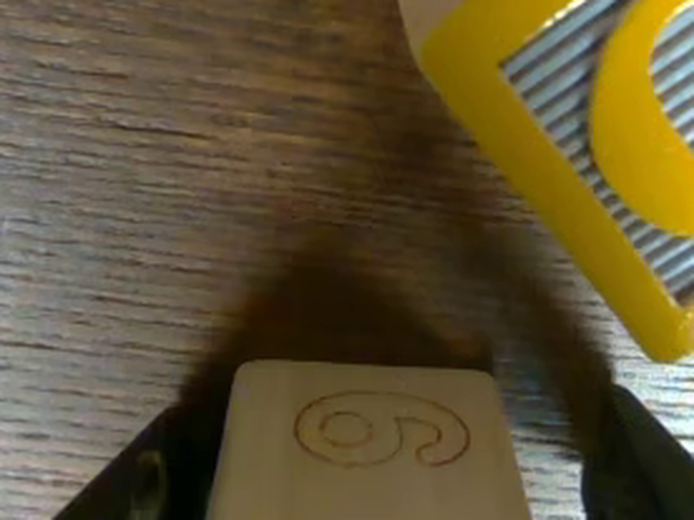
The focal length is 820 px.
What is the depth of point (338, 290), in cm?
8.8
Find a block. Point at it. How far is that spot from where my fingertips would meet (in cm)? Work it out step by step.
Where the fingertips would meet: pixel (366, 448), depth ≈ 9.5 cm
Block: pixel (368, 508), depth ≈ 7.5 cm
Ahead = object depth − fingertip depth = 7.5 − 9.5 = -2.0 cm
Right of the fingertips ≈ 0.0 cm
Down from the fingertips ≈ -0.1 cm
Straight-line distance = √(ahead² + right² + down²) = √((-2.0)² + 0.0² + (-0.1)²) = 2.0 cm
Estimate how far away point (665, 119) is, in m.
0.05
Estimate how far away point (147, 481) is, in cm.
7.6
